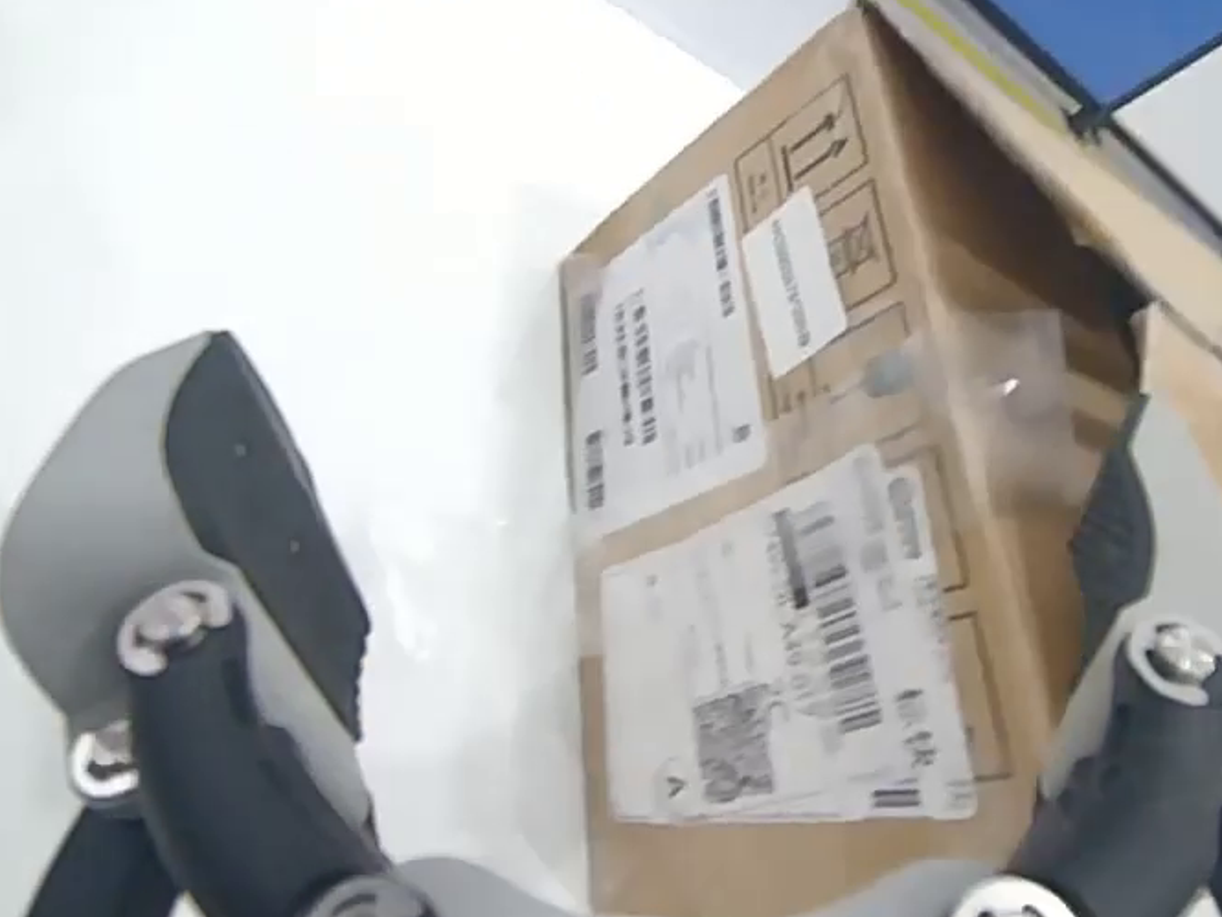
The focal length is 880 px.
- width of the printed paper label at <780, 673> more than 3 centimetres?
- Yes.
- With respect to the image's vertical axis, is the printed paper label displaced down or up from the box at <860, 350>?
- Down.
